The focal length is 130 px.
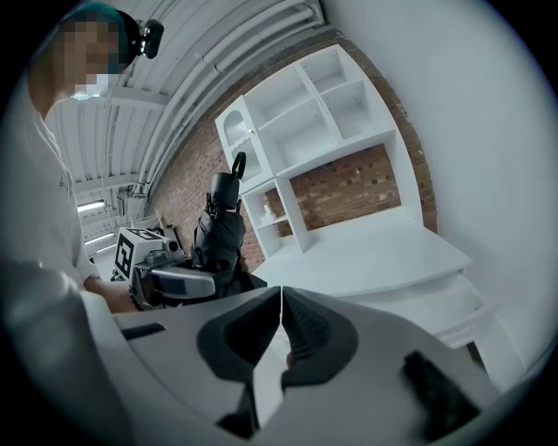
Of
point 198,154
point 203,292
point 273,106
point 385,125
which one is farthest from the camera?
point 198,154

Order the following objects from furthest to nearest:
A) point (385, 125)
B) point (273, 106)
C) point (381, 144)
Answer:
point (273, 106), point (381, 144), point (385, 125)

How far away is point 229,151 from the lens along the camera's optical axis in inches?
34.04

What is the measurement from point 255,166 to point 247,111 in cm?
39.4

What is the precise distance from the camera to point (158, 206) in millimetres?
2430

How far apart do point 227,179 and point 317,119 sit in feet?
3.175

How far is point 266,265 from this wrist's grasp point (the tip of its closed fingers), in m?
0.811

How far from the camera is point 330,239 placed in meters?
0.876

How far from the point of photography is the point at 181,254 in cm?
20.4

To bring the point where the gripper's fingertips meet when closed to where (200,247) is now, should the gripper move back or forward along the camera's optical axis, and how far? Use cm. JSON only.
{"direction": "forward", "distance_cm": 4.8}

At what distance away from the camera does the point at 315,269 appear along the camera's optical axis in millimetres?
615

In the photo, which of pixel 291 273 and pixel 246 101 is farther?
pixel 246 101

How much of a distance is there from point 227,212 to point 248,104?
1022 mm

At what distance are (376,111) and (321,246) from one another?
34.97 inches

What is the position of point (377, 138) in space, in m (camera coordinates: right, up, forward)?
(0.539, 0.450, 0.562)

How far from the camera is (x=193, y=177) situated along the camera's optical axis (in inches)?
63.39

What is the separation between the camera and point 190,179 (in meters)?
1.643

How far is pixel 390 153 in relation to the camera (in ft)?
2.056

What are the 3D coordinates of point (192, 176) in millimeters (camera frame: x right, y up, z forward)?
(-1249, 618, 1612)

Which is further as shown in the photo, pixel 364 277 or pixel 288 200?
pixel 288 200

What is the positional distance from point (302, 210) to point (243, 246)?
2.677 feet

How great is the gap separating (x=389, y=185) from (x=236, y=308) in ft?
3.658

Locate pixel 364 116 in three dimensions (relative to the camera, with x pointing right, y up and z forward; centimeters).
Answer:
(56.8, 69.9, 65.8)

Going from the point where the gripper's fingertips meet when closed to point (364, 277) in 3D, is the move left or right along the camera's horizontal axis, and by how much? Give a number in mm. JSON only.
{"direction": "right", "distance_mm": 318}

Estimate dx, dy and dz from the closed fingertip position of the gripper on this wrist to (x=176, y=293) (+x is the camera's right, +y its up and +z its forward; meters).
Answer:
(-0.118, -0.036, 0.015)

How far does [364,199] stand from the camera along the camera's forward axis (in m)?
0.871

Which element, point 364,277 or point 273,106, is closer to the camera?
point 364,277
